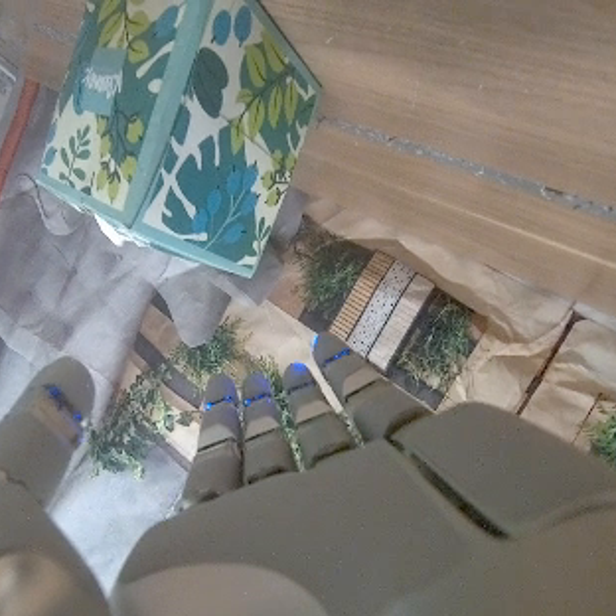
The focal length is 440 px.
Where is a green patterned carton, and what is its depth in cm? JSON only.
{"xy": [190, 91], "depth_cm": 22.2}
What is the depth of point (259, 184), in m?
0.279
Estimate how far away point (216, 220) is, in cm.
26.8
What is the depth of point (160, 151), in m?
0.226
